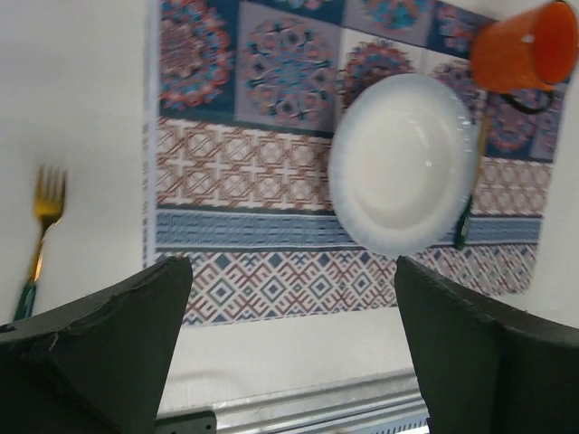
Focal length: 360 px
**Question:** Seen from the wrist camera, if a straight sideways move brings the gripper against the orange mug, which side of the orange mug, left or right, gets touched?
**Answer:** left

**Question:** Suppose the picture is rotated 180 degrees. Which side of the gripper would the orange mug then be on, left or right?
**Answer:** left

